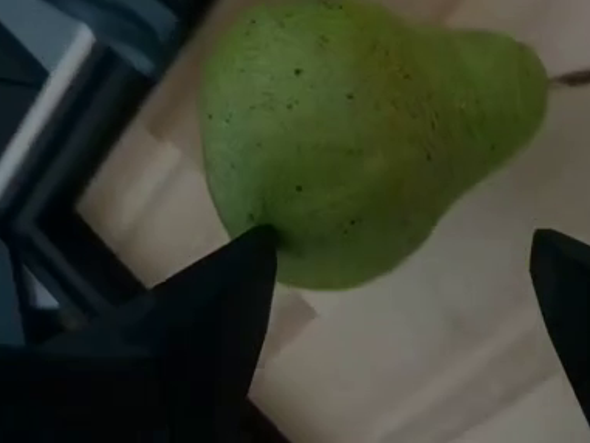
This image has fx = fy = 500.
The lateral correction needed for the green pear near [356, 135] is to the left.
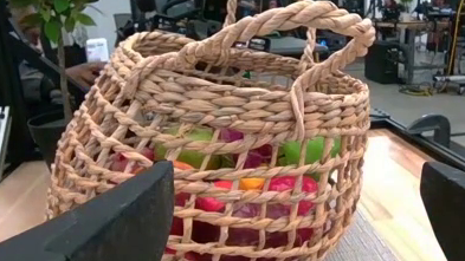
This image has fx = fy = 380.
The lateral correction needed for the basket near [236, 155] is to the left.
